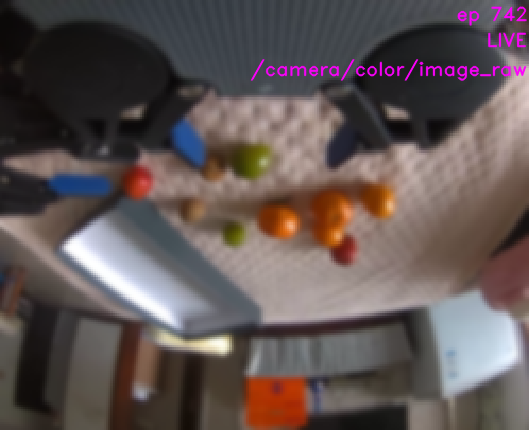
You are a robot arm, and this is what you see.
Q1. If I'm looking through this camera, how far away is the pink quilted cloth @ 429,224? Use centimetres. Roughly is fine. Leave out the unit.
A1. 27

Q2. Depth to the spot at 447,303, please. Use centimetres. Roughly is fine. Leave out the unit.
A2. 137

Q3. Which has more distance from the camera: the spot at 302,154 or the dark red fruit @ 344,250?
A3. dark red fruit @ 344,250

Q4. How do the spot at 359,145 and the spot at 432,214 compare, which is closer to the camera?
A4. spot at 359,145

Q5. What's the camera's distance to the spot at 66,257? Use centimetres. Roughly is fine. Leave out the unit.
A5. 27

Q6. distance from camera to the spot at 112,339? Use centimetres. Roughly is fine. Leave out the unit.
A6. 217

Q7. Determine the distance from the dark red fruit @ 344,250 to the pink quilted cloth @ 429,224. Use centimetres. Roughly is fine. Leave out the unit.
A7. 13

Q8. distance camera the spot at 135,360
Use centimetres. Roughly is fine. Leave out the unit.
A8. 221

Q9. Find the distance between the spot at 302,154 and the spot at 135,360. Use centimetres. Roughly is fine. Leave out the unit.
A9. 299

